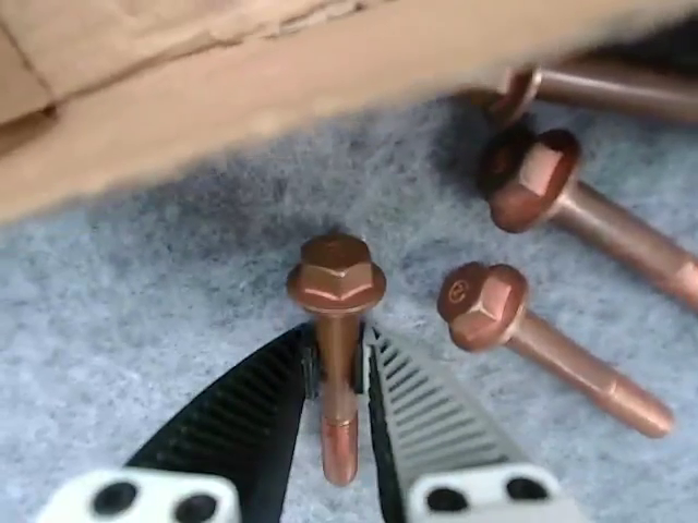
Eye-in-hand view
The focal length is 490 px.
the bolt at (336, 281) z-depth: 3 in
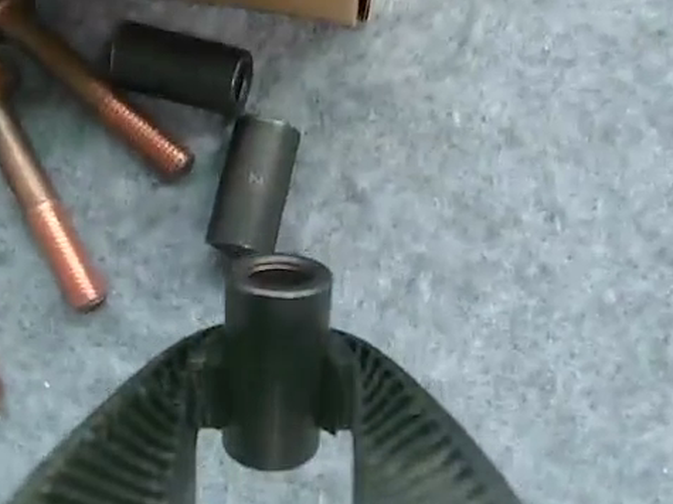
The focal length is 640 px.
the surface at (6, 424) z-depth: 7 in
